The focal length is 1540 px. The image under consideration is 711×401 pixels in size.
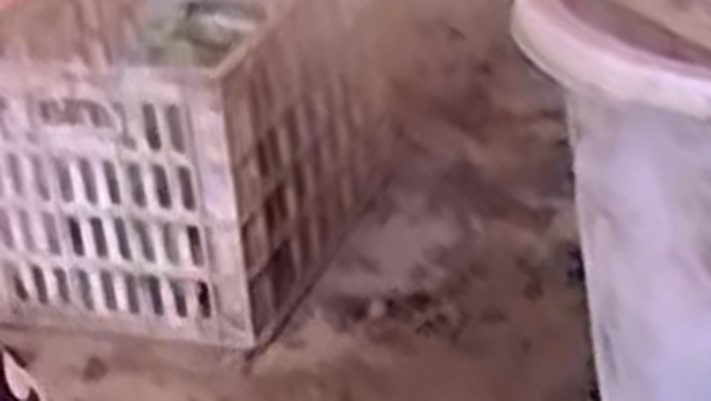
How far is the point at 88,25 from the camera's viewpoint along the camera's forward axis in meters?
1.946

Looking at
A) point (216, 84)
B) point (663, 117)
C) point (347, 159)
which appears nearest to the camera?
point (663, 117)

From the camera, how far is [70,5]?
6.205 ft

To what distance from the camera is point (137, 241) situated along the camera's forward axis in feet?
5.308

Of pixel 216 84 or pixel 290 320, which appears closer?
pixel 216 84

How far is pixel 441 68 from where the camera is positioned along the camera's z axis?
2.595 metres

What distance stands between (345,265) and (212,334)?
21.0 centimetres

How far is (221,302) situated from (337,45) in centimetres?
41.8

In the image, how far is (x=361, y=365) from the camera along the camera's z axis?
5.297ft

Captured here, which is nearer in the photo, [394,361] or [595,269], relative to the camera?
[595,269]

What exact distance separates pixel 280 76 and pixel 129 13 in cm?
48.1

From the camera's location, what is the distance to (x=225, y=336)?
5.332ft

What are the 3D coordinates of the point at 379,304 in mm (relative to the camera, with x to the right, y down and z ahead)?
(27, 114, 1702)

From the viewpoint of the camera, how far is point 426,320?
1.659 meters

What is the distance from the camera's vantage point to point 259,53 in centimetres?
159.5

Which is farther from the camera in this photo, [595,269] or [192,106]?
[192,106]

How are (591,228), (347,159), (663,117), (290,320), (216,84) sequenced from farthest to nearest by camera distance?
1. (347,159)
2. (290,320)
3. (216,84)
4. (591,228)
5. (663,117)

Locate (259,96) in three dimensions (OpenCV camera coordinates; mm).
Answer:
(-101, -110, 1628)

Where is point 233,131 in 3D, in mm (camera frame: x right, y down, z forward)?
(-121, -69, 1523)

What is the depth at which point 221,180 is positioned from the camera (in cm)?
152.4

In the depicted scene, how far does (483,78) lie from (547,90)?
0.504 ft

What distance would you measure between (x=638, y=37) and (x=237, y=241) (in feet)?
2.509

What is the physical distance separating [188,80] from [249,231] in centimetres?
19.5
